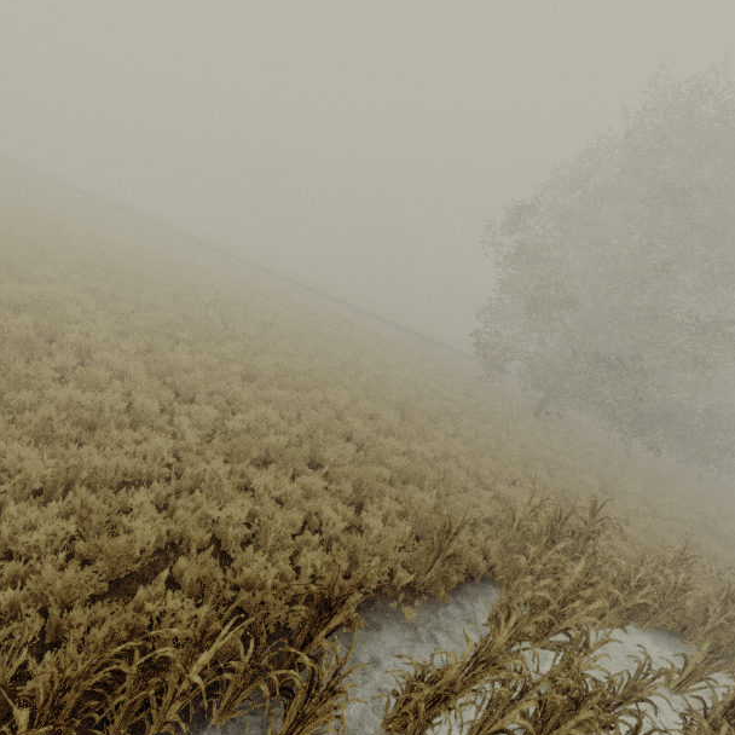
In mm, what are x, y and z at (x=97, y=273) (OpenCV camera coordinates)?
(-9910, -3446, 14101)

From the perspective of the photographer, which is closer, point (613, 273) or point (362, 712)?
point (362, 712)

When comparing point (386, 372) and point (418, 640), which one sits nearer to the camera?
point (418, 640)

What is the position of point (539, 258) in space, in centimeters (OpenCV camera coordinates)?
(858, -546, 1921)

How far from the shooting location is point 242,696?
3.55 m

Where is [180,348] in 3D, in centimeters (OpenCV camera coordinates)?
(-518, -53, 1071)

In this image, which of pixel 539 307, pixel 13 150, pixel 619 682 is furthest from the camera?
pixel 13 150

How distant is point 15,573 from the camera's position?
13.0ft

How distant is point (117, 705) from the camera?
3.51 m

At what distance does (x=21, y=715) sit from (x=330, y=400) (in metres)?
9.53

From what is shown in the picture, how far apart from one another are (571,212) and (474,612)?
19218 mm

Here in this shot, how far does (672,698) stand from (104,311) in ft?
50.7

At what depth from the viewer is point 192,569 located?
182 inches

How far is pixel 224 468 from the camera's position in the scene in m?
6.49

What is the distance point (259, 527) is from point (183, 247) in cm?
2733

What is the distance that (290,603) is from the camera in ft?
17.0

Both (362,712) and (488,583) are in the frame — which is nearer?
(362,712)

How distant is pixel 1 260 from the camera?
1113 cm

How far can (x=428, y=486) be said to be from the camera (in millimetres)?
9389

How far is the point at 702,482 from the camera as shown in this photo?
2653 cm

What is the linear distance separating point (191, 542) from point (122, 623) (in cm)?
146

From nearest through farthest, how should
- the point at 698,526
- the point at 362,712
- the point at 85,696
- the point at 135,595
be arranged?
the point at 85,696
the point at 135,595
the point at 362,712
the point at 698,526
